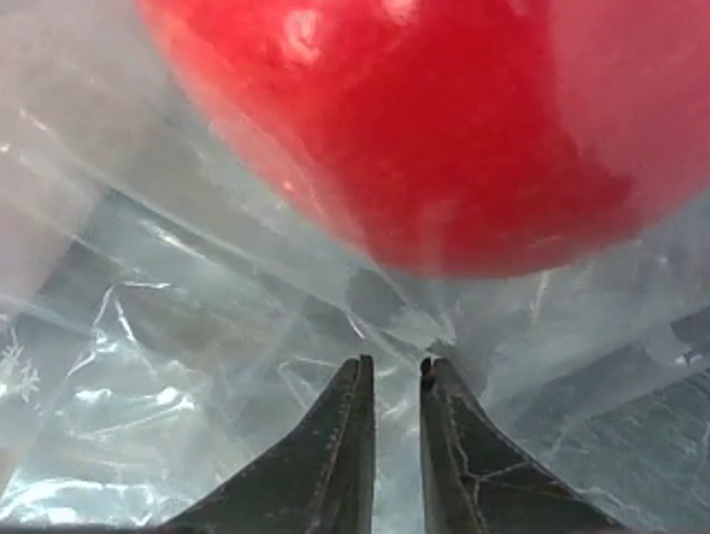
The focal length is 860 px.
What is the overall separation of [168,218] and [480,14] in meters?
0.09

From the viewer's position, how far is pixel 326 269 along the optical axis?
162 millimetres

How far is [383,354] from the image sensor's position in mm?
164

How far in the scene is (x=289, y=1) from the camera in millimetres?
100

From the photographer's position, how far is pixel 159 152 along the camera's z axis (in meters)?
0.17

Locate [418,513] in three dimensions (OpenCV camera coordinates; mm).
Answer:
(13, 49, 169)

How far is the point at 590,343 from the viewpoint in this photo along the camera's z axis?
0.483 ft

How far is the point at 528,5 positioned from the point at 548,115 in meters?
0.01

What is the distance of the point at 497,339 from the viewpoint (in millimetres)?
153

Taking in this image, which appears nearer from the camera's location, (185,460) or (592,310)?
(592,310)

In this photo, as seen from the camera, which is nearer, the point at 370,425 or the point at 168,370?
the point at 370,425

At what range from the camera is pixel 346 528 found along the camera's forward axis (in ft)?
0.31

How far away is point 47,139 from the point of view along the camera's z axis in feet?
0.58

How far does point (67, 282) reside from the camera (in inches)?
7.02

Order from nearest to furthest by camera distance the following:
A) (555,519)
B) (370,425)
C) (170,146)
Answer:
(555,519), (370,425), (170,146)

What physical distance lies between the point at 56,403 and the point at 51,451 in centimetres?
1.2

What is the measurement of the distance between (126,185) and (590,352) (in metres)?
0.09

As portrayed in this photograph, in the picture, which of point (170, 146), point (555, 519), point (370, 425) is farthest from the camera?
point (170, 146)

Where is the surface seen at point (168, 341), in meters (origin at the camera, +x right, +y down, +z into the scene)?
(-0.037, 0.015, 0.175)

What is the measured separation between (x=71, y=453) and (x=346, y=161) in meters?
0.11

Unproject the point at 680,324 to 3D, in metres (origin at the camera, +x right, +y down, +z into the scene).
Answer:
(0.055, 0.010, 0.141)

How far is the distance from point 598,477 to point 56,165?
12.1 centimetres
